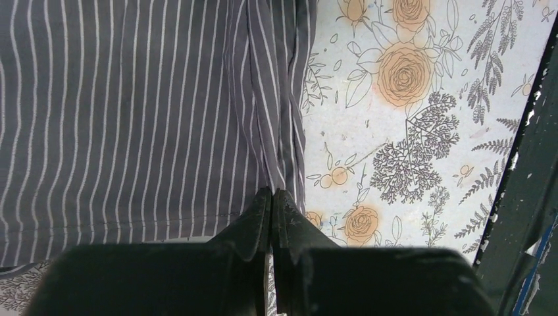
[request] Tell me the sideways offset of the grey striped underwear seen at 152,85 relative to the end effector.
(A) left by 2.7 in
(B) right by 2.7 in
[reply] (A) left by 2.7 in
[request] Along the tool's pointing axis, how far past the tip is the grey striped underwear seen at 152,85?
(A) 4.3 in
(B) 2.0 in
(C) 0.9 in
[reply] (B) 2.0 in
